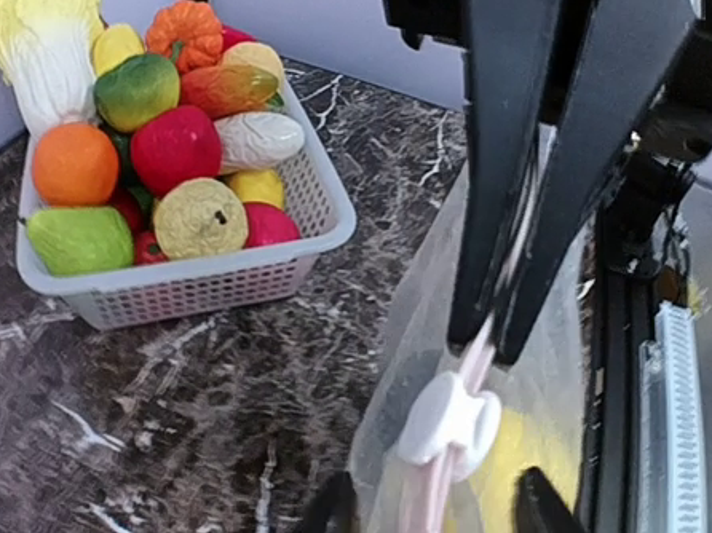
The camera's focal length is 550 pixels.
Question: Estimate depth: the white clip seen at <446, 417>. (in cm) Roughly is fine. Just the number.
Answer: 9

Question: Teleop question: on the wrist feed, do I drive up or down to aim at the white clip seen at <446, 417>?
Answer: up

